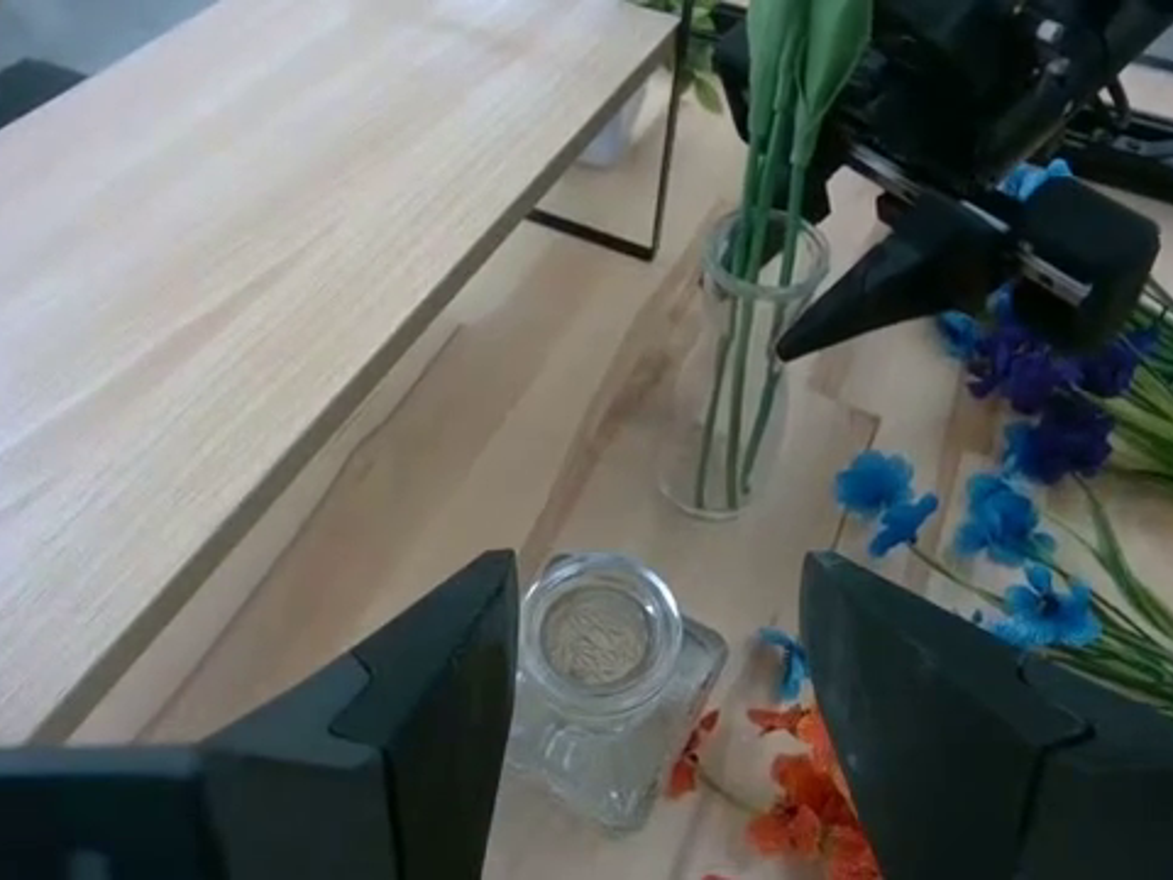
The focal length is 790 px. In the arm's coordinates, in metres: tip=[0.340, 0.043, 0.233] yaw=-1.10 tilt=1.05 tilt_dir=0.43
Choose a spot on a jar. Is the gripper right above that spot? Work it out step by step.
Jar: at (619, 661)
Going straight down, the gripper lands at: (609, 777)
Offset right in the image ≈ 0.005 m
Offset up in the image ≈ 0.036 m
Image right, in the arm's axes = (cos(yaw), sin(yaw)) = (cos(-1.10), sin(-1.10)) = (0.454, -0.891)
Image up, in the arm's axes = (-sin(yaw), cos(yaw)) = (0.891, 0.454)
Move = offset right × image right + offset up × image up = 0.005 × (0.454, -0.891) + 0.036 × (0.891, 0.454) = (0.034, 0.012) m
New position = tip + move = (0.340, 0.043) + (0.034, 0.012) = (0.374, 0.055) m
Distance to move = √(0.034² + 0.012²) = 0.036 m
Lined up (within 0.02 m)? 0.036 ≥ 0.02, so no
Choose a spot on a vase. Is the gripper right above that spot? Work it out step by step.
Vase: at (727, 411)
Going straight down, the gripper lands at: (609, 777)
Offset right in the image ≈ 0.057 m
Offset up in the image ≈ 0.170 m
Image right, in the arm's axes = (cos(yaw), sin(yaw)) = (cos(-1.10), sin(-1.10)) = (0.454, -0.891)
Image up, in the arm's axes = (-sin(yaw), cos(yaw)) = (0.891, 0.454)
Move = offset right × image right + offset up × image up = 0.057 × (0.454, -0.891) + 0.170 × (0.891, 0.454) = (0.177, 0.026) m
New position = tip + move = (0.340, 0.043) + (0.177, 0.026) = (0.517, 0.069) m
Distance to move = √(0.177² + 0.026²) = 0.179 m
Lined up (within 0.02 m)? 0.179 ≥ 0.02, so no
